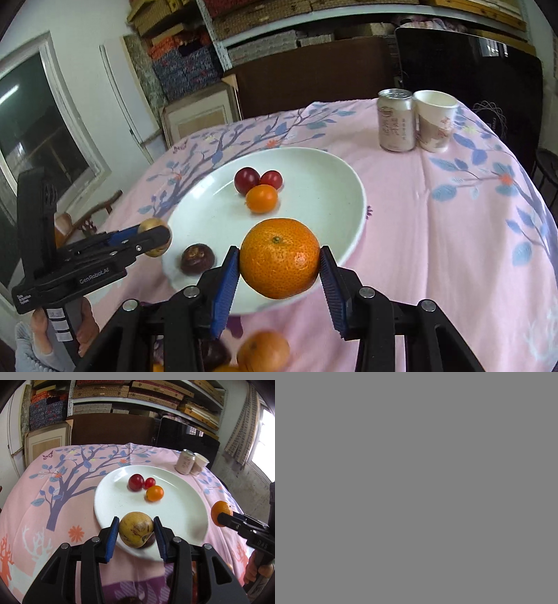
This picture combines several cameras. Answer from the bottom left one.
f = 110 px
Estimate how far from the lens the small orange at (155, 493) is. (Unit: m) 0.228 m
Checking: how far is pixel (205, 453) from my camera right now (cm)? 111.3 cm
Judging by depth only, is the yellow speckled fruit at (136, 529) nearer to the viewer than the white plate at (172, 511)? Yes
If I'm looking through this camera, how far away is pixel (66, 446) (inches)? 15.5 in
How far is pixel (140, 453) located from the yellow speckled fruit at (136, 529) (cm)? 39.1 cm
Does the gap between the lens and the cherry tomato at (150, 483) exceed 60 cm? No
